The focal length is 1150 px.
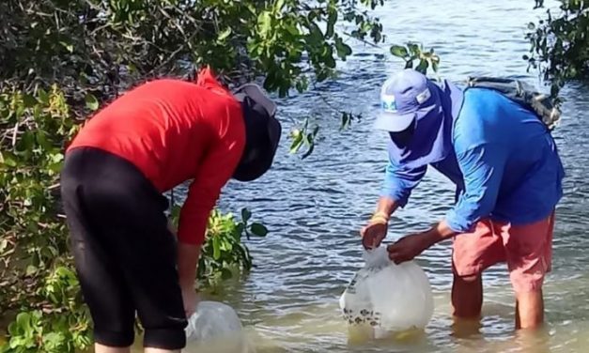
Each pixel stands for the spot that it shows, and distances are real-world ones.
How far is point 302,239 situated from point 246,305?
1161 mm

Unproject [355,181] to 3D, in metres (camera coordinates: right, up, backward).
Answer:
(0.43, -0.04, -8.01)

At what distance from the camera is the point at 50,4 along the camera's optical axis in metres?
5.04

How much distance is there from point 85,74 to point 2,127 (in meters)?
0.90

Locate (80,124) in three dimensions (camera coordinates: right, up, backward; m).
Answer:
(-0.84, 0.20, -4.49)

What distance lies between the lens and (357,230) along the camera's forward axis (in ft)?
22.5

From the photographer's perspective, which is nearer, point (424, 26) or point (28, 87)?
point (28, 87)

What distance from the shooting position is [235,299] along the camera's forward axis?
5746mm

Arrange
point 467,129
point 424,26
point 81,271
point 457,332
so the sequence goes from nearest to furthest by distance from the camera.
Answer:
point 81,271
point 467,129
point 457,332
point 424,26

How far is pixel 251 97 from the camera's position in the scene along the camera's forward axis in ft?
12.4

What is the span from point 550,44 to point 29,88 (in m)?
6.43

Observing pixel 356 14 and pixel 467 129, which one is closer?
pixel 467 129

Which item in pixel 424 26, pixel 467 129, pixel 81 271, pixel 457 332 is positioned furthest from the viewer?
pixel 424 26

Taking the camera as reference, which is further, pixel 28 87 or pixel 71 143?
pixel 28 87

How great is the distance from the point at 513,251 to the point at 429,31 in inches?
380

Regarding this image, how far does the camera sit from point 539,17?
13867mm

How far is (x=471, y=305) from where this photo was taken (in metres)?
5.30

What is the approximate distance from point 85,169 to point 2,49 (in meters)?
1.59

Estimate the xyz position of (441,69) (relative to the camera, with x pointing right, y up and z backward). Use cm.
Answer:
(150, 109, -1170)

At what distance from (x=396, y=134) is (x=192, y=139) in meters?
1.16

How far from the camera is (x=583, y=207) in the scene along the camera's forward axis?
24.0ft

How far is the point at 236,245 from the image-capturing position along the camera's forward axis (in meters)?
5.17

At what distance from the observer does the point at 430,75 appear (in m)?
10.4
